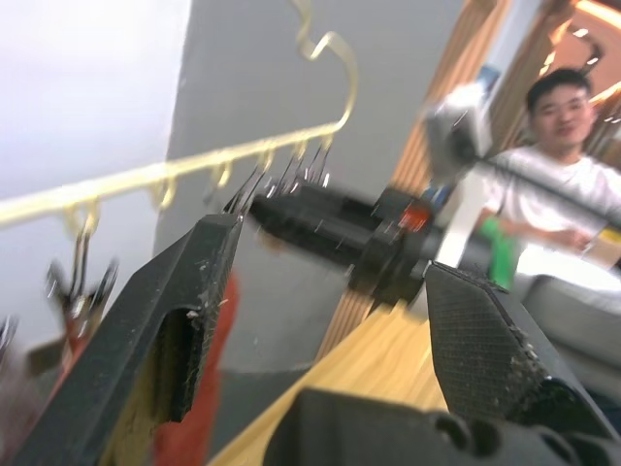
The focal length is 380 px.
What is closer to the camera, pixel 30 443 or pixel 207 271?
pixel 30 443

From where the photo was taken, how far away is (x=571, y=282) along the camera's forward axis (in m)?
0.184

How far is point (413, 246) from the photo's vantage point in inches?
6.81

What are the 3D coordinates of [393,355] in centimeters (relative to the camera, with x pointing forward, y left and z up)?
(49.7, -10.5, -15.7)

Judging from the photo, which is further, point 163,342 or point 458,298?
point 458,298

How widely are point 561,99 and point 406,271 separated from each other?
1.012 m

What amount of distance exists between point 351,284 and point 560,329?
0.103 m

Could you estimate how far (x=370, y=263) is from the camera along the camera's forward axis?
17.5cm

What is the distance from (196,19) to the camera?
2.914 ft

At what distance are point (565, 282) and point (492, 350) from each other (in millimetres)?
141

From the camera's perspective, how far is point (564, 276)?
18.5 cm

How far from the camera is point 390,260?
0.173 metres

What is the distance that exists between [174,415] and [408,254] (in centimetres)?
12.5

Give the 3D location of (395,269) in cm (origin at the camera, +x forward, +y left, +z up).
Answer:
(17.4, -3.8, -1.6)

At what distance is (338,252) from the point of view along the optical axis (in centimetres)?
17.8

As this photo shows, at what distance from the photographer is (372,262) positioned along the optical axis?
17.4 cm

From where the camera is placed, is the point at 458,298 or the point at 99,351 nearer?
the point at 99,351
